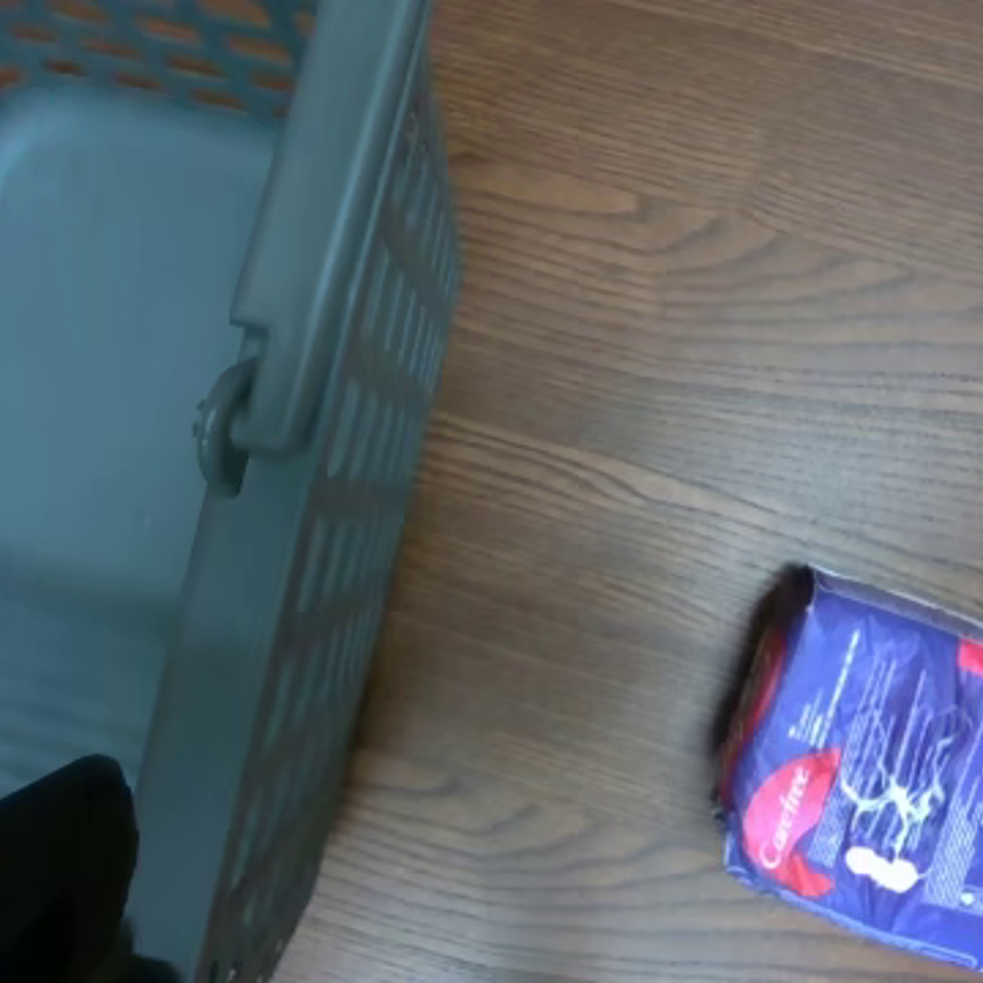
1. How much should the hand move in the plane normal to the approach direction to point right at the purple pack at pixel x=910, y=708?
Right by 12.9 centimetres, down by 15.5 centimetres
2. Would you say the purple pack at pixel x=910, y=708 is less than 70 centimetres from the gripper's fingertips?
Yes
